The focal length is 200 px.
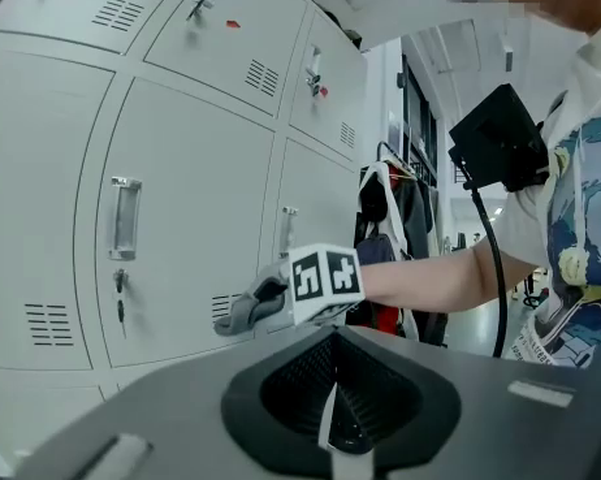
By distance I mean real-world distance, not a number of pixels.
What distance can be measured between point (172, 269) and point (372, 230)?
1057 mm

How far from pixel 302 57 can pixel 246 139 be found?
0.912 feet

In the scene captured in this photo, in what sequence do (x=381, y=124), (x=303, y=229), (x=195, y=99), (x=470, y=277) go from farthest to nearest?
1. (x=381, y=124)
2. (x=303, y=229)
3. (x=195, y=99)
4. (x=470, y=277)

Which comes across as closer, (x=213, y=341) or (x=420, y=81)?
(x=213, y=341)

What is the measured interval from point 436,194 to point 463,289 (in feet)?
5.094

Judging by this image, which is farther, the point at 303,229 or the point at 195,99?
the point at 303,229

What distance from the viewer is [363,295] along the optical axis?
0.767 feet

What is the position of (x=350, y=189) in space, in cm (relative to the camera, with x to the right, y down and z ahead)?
(14.3, -14.9, 54.7)

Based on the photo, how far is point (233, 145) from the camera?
1.042 ft

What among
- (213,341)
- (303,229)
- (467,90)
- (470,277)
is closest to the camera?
(470,277)

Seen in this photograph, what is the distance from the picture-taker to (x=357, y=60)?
0.505 metres

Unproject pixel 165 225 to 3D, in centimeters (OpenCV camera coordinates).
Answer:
(-19.8, -1.9, 26.9)

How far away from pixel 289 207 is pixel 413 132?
3579mm

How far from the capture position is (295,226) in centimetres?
43.1

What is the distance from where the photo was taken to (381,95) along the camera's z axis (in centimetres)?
145.2

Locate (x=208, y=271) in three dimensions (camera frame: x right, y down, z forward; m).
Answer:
(-0.152, 0.051, 0.319)

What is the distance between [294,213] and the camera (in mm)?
423

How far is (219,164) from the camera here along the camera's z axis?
308 mm

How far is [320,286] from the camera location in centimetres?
20.8

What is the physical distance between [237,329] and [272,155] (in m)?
0.311

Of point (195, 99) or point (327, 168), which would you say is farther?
point (327, 168)

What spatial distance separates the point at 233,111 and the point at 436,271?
426 millimetres

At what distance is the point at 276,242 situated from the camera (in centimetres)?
40.1
